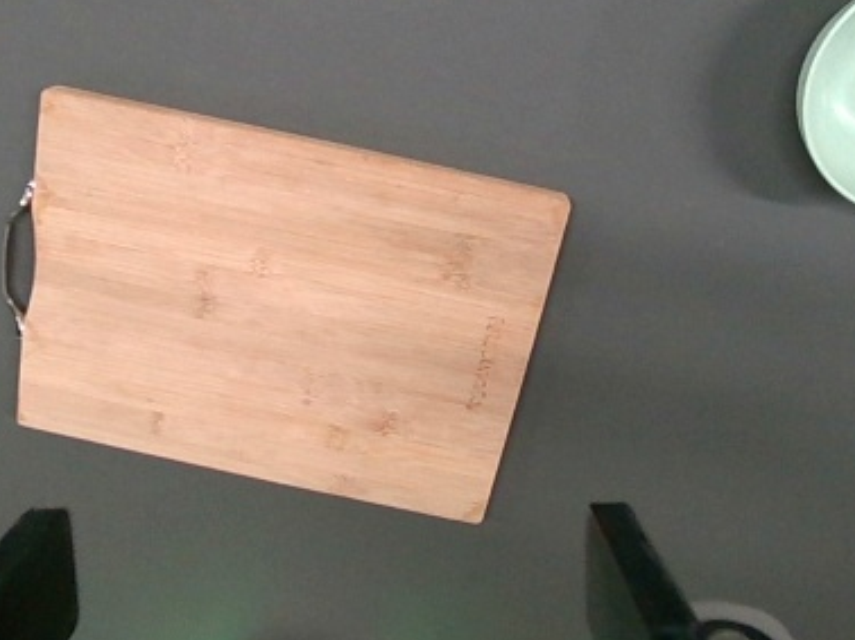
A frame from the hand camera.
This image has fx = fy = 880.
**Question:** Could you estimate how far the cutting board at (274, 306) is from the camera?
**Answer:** Close to 56.4 centimeters.

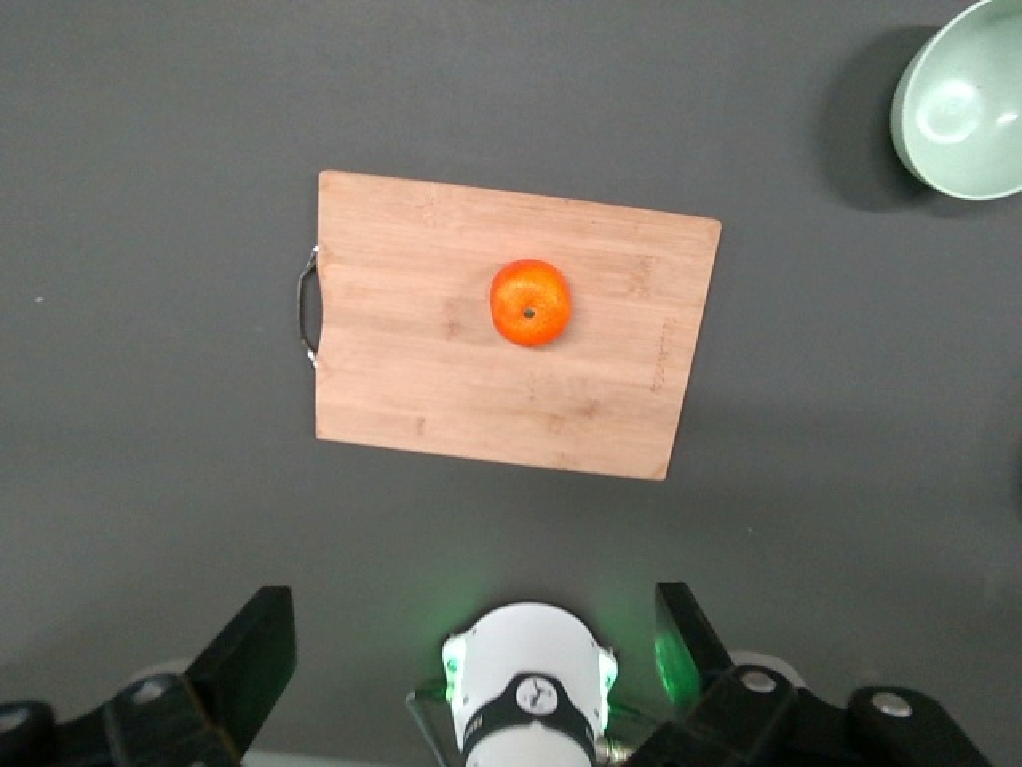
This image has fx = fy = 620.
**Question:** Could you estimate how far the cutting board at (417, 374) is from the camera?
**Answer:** Close to 55.2 centimeters.

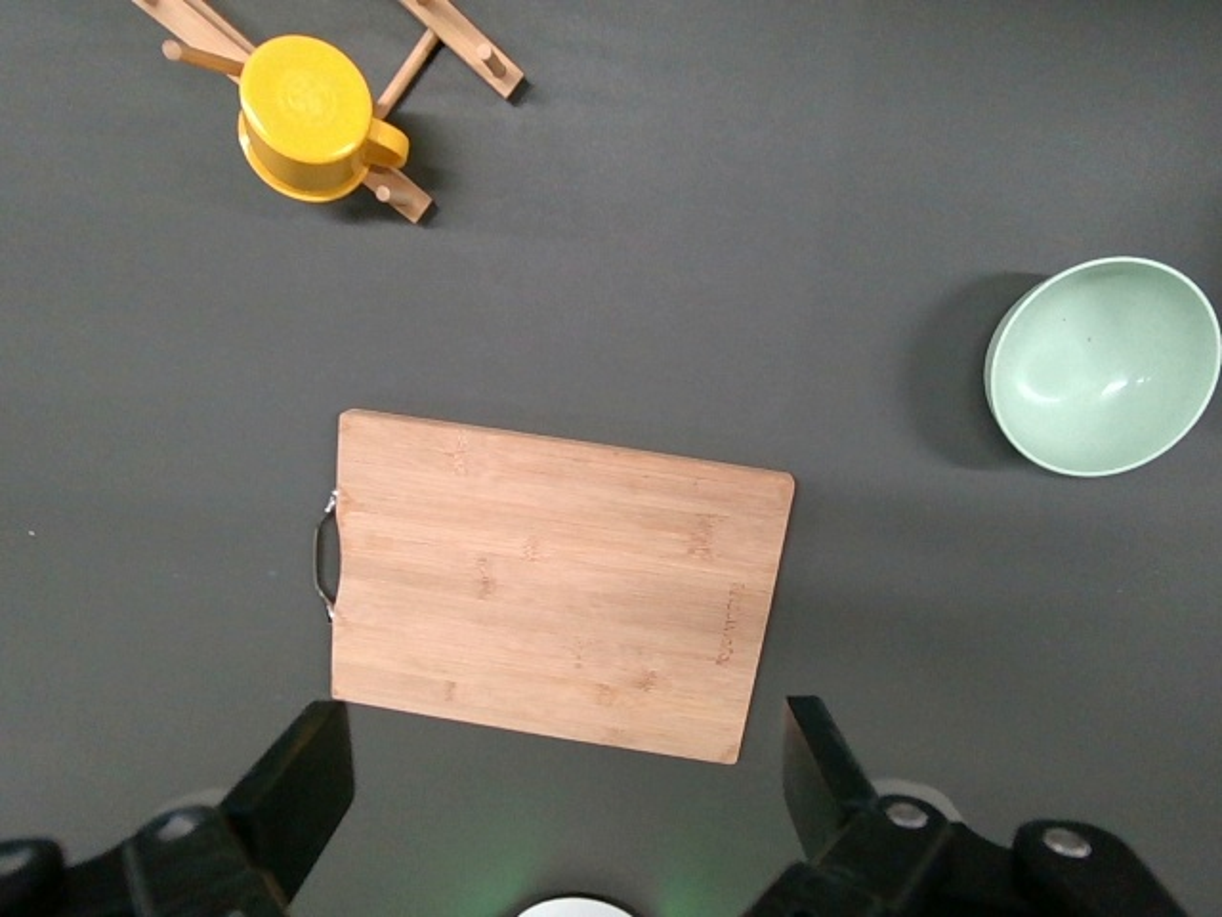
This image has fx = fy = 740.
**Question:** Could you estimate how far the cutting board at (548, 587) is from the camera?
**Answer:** Close to 55.5 centimeters.

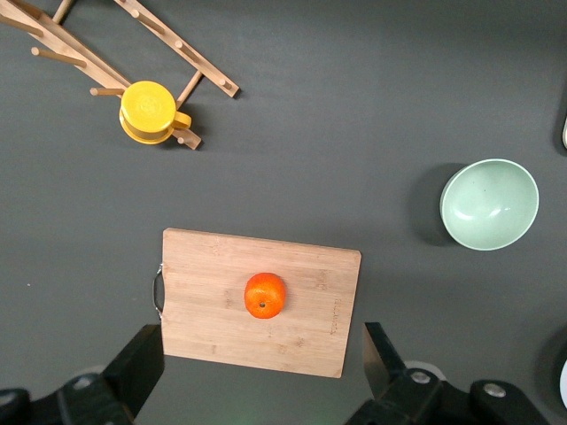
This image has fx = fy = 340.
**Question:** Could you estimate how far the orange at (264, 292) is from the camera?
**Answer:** Close to 52.6 centimeters.

